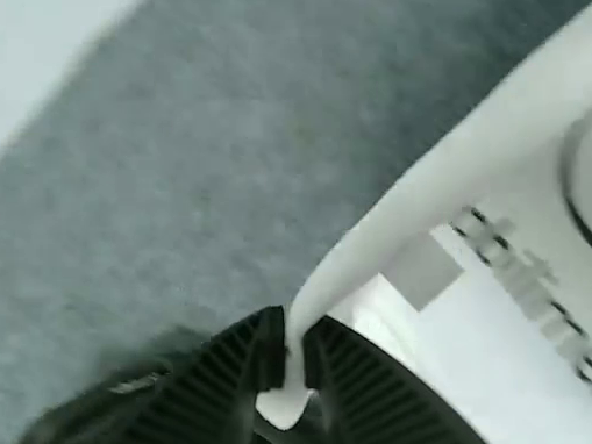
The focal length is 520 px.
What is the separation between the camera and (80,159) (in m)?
0.32

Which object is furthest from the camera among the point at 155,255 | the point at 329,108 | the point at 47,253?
the point at 47,253

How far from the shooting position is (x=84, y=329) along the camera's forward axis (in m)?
0.31

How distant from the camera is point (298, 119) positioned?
0.26 meters

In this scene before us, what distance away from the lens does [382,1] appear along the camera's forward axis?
0.24 meters

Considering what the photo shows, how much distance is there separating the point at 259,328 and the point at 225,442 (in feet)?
0.11

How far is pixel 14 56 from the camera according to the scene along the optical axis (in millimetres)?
313

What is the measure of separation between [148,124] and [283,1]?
0.10m

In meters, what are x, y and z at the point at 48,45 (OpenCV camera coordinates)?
(-0.145, -0.103, 0.319)

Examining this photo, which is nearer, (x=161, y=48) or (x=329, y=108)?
(x=329, y=108)

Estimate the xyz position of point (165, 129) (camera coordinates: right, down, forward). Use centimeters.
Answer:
(-7.2, -5.1, 29.5)

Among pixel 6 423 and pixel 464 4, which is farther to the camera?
pixel 6 423

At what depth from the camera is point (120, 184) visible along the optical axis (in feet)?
1.00

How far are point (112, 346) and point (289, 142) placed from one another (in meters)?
0.15

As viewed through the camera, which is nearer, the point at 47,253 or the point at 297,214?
the point at 297,214

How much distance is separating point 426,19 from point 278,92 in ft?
0.26

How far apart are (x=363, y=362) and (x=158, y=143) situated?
221 millimetres

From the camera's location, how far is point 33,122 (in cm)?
34.5

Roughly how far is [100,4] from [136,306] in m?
0.17

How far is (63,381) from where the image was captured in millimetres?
312

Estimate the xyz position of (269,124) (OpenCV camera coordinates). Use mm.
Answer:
(-13, -49, 265)

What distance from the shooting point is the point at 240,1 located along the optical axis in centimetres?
28.2

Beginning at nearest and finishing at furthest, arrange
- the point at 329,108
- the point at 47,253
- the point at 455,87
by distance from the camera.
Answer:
the point at 455,87
the point at 329,108
the point at 47,253
